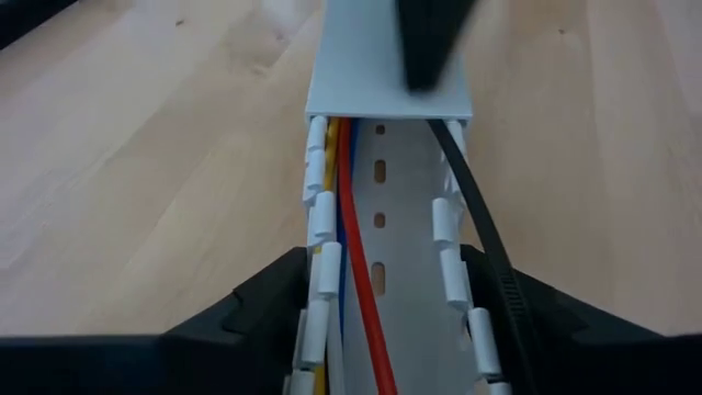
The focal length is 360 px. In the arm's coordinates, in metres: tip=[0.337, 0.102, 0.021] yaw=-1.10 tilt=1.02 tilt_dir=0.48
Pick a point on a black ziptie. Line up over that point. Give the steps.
Black ziptie: at (497, 254)
Where the gripper would land: (384, 285)
Gap right in the picture ~ 0.025 m
Gap up in the picture ~ -0.009 m (measured in the arm's xy plane; from this camera angle, the point appears above the landing spot)
Picture right, in the arm's axes = (cos(yaw), sin(yaw)) = (cos(-1.10), sin(-1.10)) = (0.454, -0.891)
Picture up, in the arm's axes = (-sin(yaw), cos(yaw)) = (0.891, 0.454)
Move = gap right * picture right + gap up * picture up = 0.025 * (0.454, -0.891) + (-0.009) * (0.891, 0.454) = (0.003, -0.026) m
New position = tip + move = (0.337, 0.102) + (0.003, -0.026) = (0.340, 0.076) m
Distance to move = sqrt(0.003**2 + (-0.026)**2) = 0.026 m
Lined up before moving (within 0.02 m)? 0.026 >= 0.02, so no
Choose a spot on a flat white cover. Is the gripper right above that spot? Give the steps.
Flat white cover: at (377, 66)
Where the gripper would land: (384, 285)
Gap right in the picture ~ -0.002 m
Gap up in the picture ~ 0.064 m
Picture right, in the arm's axes = (cos(yaw), sin(yaw)) = (cos(-1.10), sin(-1.10)) = (0.454, -0.891)
Picture up, in the arm's axes = (-sin(yaw), cos(yaw)) = (0.891, 0.454)
Move = gap right * picture right + gap up * picture up = -0.002 * (0.454, -0.891) + 0.064 * (0.891, 0.454) = (0.056, 0.031) m
New position = tip + move = (0.337, 0.102) + (0.056, 0.031) = (0.393, 0.133) m
Distance to move = sqrt(0.056**2 + 0.031**2) = 0.064 m
Lined up (within 0.02 m)? 0.064 >= 0.02, so no
